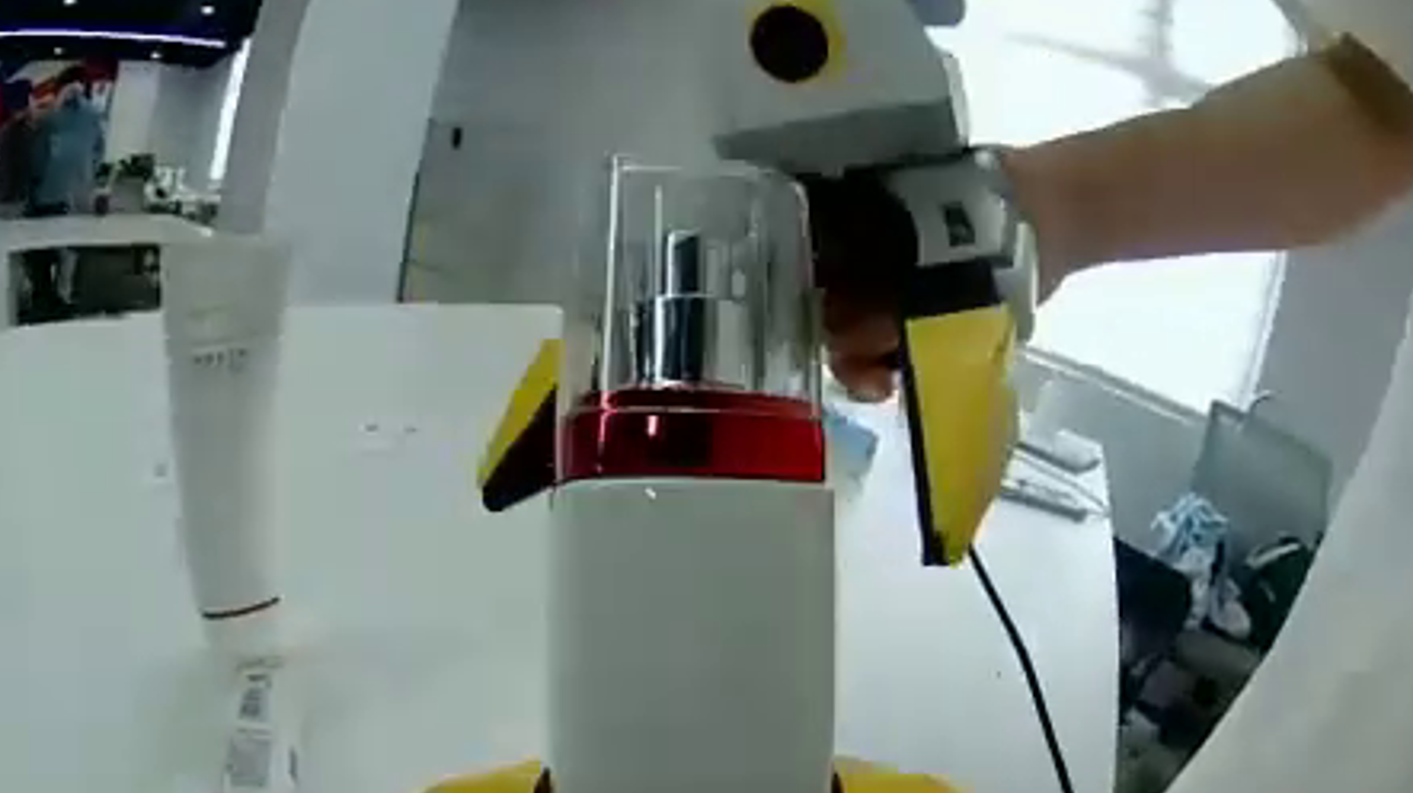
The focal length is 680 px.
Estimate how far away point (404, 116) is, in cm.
239.6
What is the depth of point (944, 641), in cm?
42.3
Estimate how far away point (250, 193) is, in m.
2.154
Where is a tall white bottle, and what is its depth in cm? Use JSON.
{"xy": [688, 510], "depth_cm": 7.8}
